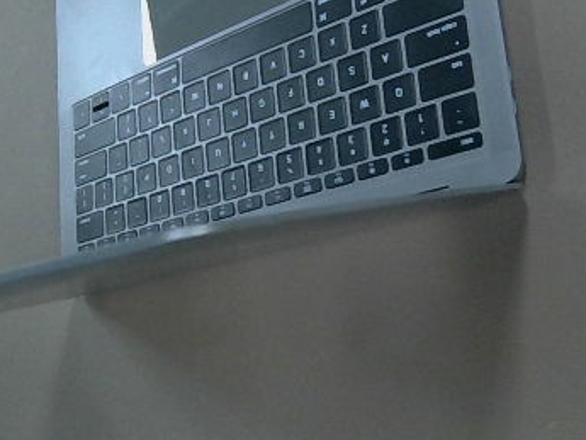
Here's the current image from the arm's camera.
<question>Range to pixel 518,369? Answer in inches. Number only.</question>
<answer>12.7</answer>
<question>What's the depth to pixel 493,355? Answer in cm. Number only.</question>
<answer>33.0</answer>
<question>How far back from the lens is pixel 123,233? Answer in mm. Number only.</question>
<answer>472</answer>
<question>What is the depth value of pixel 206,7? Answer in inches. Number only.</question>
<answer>17.8</answer>
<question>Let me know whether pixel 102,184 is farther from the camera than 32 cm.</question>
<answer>Yes.</answer>
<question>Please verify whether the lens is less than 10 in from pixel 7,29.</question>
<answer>No.</answer>
